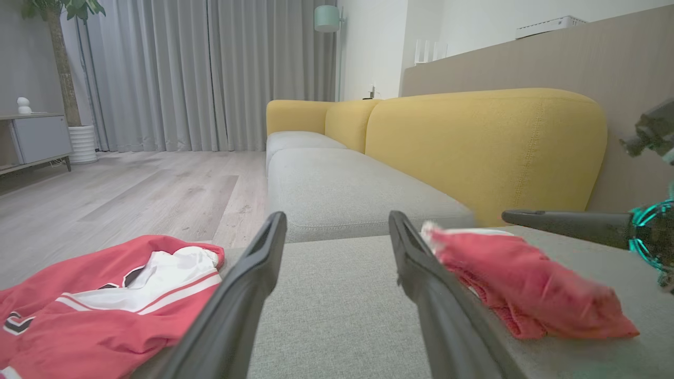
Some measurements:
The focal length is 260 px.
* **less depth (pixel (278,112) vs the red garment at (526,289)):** the red garment at (526,289)
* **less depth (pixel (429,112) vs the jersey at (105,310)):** the jersey at (105,310)
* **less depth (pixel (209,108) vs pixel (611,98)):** pixel (611,98)
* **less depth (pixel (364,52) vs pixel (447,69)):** pixel (447,69)
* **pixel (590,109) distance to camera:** 25 in
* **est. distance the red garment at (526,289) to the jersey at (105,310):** 15 in
